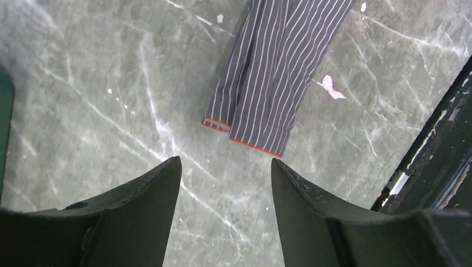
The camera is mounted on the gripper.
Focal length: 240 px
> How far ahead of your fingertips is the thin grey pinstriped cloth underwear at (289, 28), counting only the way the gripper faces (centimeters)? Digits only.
14.9
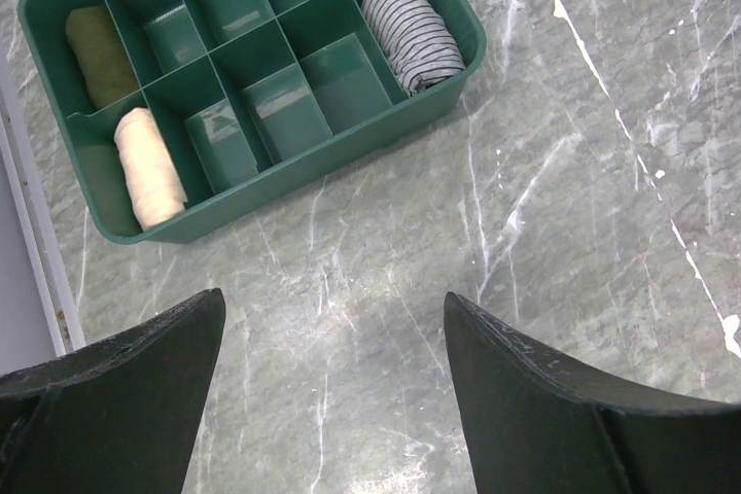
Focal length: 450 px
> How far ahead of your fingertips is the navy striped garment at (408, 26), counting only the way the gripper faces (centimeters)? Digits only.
25.6
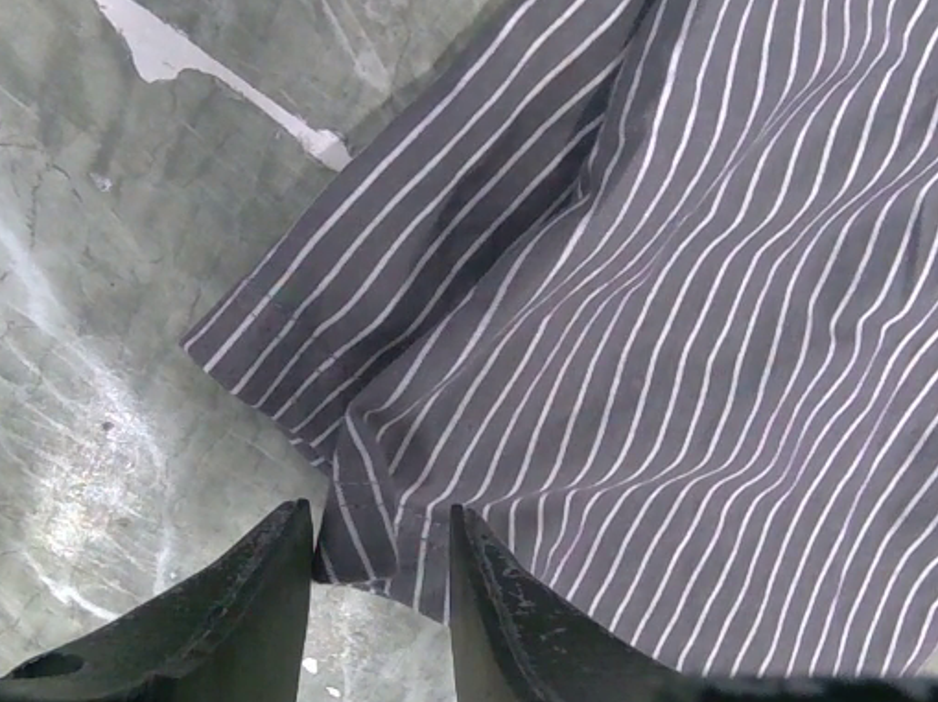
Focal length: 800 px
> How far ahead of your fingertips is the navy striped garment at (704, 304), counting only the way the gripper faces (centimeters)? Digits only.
4.9
